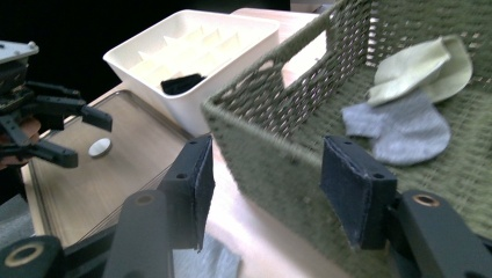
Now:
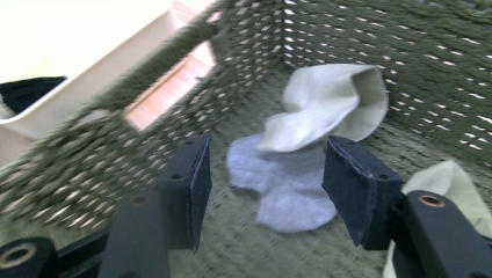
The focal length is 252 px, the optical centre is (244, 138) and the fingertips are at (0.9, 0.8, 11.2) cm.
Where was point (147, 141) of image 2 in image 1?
[285, 100]
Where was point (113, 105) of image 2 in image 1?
[279, 59]
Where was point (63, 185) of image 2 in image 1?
[241, 114]
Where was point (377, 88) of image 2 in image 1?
[461, 56]
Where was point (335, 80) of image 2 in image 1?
[427, 47]
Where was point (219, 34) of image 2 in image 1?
[334, 26]
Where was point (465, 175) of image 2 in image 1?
out of view
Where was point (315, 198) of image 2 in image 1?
[423, 140]
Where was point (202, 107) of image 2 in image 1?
[316, 84]
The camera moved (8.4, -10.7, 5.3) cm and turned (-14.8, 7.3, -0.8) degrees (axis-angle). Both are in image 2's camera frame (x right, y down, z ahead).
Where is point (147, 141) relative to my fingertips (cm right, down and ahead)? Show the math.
Match in image 1: (285, 100)
Lens distortion: small
With the camera's turn undone = (285, 100) rotated by (14.8, -7.3, 0.8) degrees = (255, 30)
Parallax in y = 30 - 141 = -111 px
Pixels from centre = 30 - 138 = -108 px
Depth = (focal length * move down - pixels from centre * move ahead) / parallax = (252 * (-10.7) - (-108) * 5.3) / (-111) = (-2696.4 - (-572.4)) / (-111) = -2124 / (-111) = 19.1 cm
Right of the camera = (x - centre x) * depth / focal length = (147 - 244) * 19.1 / 252 = -7.4 cm
Down from the camera = (y - centre y) * depth / focal length = (141 - 138) * 19.1 / 252 = 0.2 cm
From the fingertips = (right, down, depth) - fingertips = (-7.4, 0.2, 19.1) - (0.9, 0.8, 11.2) = (-8.3, -0.6, 7.9) cm
Is that point where the fingertips would close? no
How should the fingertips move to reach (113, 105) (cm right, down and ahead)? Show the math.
Match in image 1: (279, 59)
Lens distortion: small
With the camera's turn undone = (279, 59) rotated by (14.8, -7.3, 0.8) degrees = (251, -19)
Parallax in x = 251 - 113 = 138 px
Pixels from centre = 251 - 244 = 7 px
Depth = (focal length * move right - pixels from centre * move ahead) / parallax = (252 * 8.4 - 7 * 5.3) / 138 = (2116.8 - 37.1) / 138 = 2079.7 / 138 = 15.1 cm
Right of the camera = (x - centre x) * depth / focal length = (113 - 244) * 15.1 / 252 = -7.8 cm
Down from the camera = (y - centre y) * depth / focal length = (105 - 138) * 15.1 / 252 = -2.0 cm
From the fingertips = (right, down, depth) - fingertips = (-7.8, -2.0, 15.1) - (0.9, 0.8, 11.2) = (-8.7, -2.8, 3.9) cm
Is that point where the fingertips would close? no
